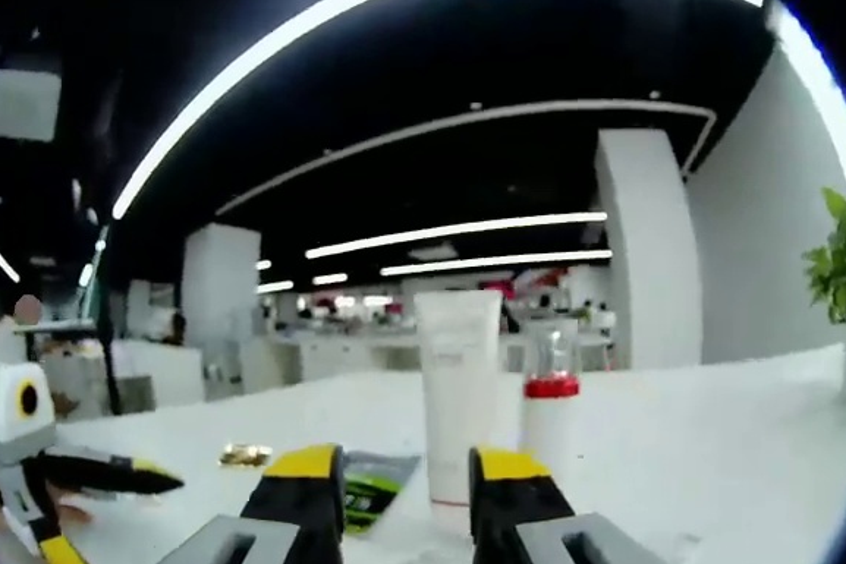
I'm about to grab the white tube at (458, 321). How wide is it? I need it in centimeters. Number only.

4.6

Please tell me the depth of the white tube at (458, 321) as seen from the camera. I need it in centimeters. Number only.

20.8

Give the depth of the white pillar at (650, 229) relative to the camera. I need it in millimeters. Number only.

1801

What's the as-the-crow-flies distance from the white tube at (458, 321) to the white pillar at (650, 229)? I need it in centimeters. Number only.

250.0

